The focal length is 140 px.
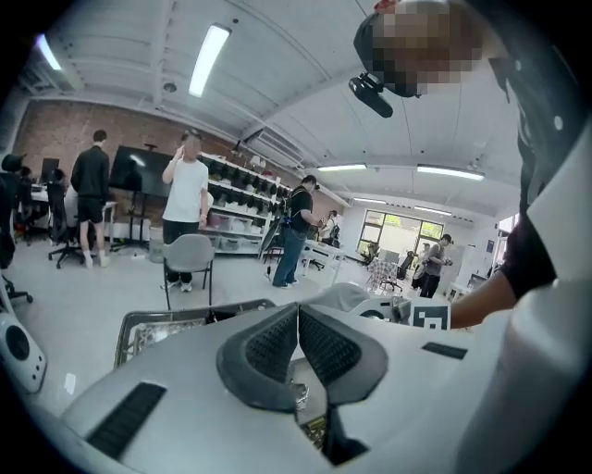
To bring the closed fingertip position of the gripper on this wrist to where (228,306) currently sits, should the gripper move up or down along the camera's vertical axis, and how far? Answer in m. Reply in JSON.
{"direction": "down", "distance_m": 0.257}

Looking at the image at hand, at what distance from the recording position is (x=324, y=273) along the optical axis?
11.201ft

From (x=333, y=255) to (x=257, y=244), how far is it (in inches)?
72.19

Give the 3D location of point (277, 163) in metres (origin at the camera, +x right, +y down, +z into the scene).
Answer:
(-0.542, -2.063, 3.625)

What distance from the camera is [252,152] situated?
3081 mm

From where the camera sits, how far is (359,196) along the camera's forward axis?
5.10 metres

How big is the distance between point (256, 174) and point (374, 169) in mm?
2900

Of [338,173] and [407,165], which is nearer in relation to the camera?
[407,165]

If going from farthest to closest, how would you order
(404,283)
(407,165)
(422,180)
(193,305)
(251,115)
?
(404,283) > (422,180) > (407,165) > (251,115) > (193,305)

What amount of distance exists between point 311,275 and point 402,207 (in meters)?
4.64

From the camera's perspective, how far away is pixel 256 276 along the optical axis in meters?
2.40

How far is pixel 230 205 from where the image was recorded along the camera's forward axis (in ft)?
8.39

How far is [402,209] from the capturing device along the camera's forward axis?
4.73 metres

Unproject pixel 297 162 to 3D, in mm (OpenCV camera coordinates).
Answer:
(-1, -1926, 3352)

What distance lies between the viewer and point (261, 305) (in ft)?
2.01

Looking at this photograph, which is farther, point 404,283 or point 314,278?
point 404,283

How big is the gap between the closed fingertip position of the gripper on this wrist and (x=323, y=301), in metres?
0.82

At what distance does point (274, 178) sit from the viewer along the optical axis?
10.349 feet

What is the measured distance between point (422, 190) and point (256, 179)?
4466 millimetres

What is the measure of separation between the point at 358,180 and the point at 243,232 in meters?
3.75

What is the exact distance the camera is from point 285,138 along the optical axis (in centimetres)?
247.3

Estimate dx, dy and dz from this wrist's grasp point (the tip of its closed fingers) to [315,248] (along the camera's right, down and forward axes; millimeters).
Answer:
(296, 134, 2177)

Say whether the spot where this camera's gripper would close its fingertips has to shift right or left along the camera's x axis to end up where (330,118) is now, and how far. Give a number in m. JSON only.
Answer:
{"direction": "right", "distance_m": 0.549}

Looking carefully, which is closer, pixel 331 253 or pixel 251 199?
pixel 331 253

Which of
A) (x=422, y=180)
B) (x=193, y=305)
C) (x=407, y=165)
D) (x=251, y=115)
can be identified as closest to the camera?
(x=193, y=305)

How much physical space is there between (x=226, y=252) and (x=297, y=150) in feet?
9.33

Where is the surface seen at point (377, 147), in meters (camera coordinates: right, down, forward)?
(1.582, -1.765, 2.260)
